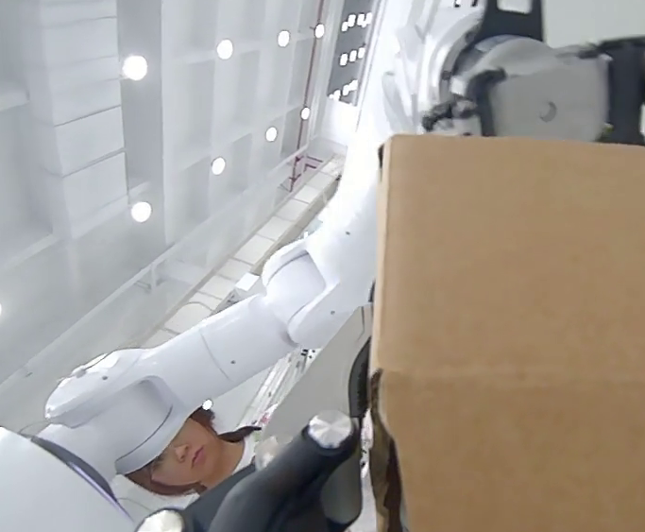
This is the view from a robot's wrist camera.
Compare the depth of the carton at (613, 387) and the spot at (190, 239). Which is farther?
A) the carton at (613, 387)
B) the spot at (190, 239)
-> B) the spot at (190, 239)
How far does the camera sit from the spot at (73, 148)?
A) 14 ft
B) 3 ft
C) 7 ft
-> A) 14 ft
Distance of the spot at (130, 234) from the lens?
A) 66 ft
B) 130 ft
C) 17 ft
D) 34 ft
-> C) 17 ft
